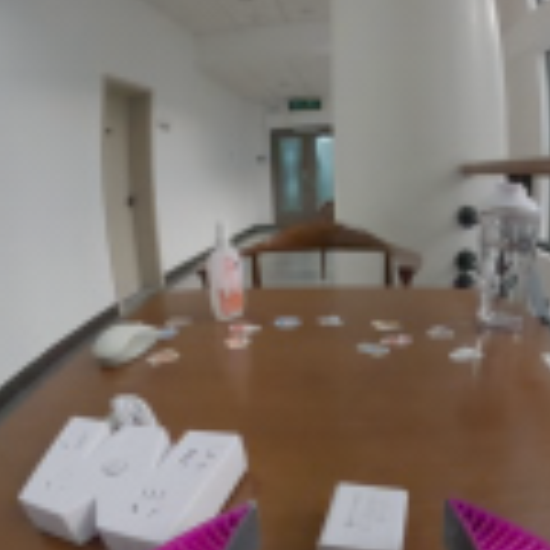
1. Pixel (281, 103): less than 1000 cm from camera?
yes
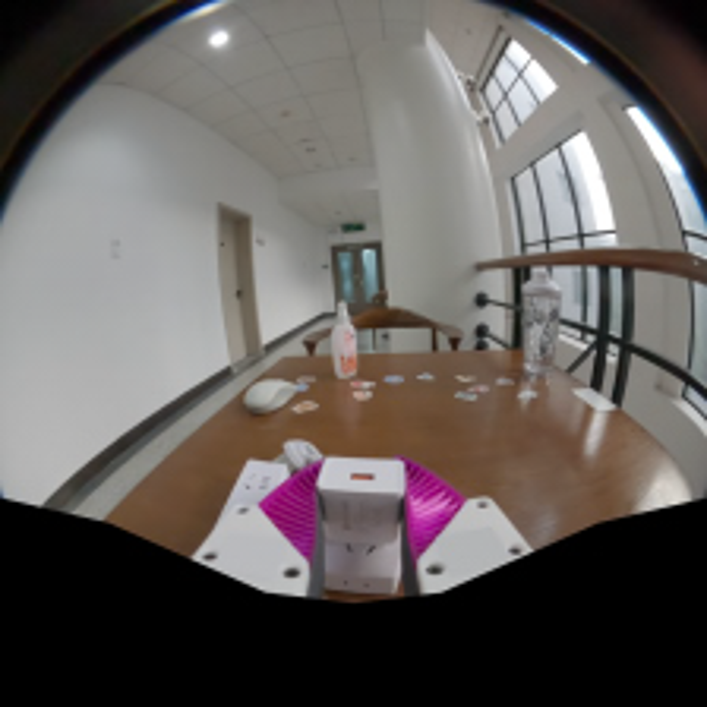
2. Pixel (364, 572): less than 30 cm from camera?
yes
